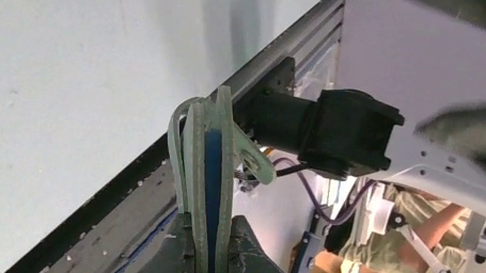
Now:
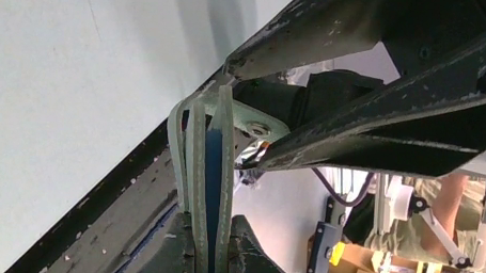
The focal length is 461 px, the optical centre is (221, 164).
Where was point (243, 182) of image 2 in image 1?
[241, 189]
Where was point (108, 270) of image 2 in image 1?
[106, 271]
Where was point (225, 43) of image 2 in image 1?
[242, 49]
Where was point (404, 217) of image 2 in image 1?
[382, 230]
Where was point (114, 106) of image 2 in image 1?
[131, 106]
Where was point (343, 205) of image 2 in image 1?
[328, 216]
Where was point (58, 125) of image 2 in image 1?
[75, 122]
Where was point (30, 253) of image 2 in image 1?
[33, 251]
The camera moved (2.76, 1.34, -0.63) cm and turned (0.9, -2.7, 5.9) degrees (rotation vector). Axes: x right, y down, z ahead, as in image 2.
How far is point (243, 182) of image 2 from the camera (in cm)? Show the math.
In image 1: (241, 189)
Lens distortion: small
Corrected for the turn = (241, 189) rotated by (-0.9, 2.7, -5.9) degrees = (266, 193)
Shift in x = 266 - 243 = 23 px
Pixels from centre = 266 - 221 = 45 px
Depth = (focal length × move right - pixels from centre × move ahead) / shift = (461 × 2.76 - 45 × (-0.63)) / 23 = (1272.36 - (-28.35)) / 23 = 1300.71 / 23 = 56.6 cm
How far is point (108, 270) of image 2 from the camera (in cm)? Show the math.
In image 1: (106, 271)
Lens distortion: small
Corrected for the turn = (106, 271) rotated by (-0.9, 2.7, -5.9) degrees = (140, 288)
Shift in x = 140 - 108 = 32 px
Pixels from centre = 140 - 221 = -81 px
Depth = (focal length × move right - pixels from centre × move ahead) / shift = (461 × 2.76 - (-81) × (-0.63)) / 32 = (1272.36 - 51.03) / 32 = 1221.33 / 32 = 38.2 cm
